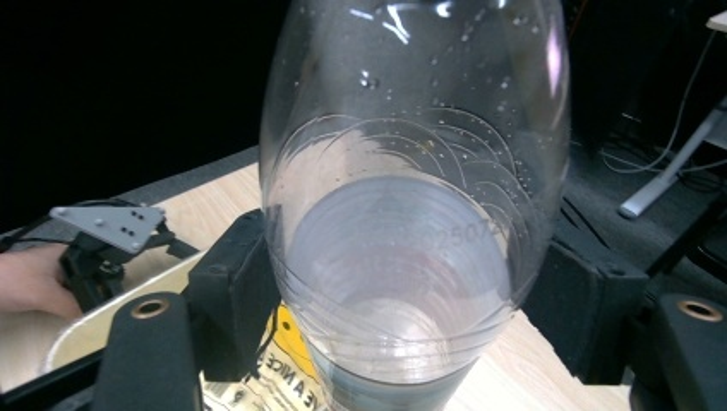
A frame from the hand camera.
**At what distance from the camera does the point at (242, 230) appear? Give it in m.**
0.084 m.

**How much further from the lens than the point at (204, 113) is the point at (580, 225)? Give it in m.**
0.531 m.

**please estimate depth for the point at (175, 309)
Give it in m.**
0.062 m.

